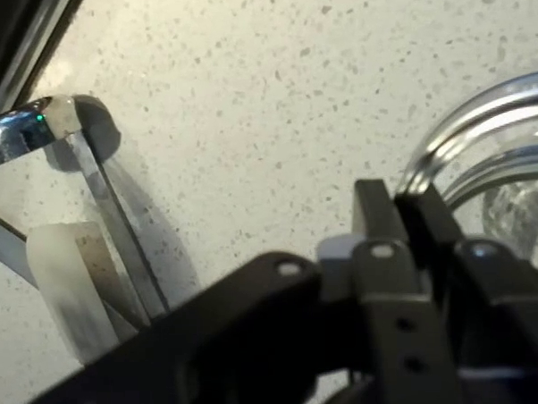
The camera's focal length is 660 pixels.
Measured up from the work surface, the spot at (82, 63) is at 0.0 centimeters.
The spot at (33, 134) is 4.0 centimeters above the work surface.
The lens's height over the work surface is 24.3 centimeters.
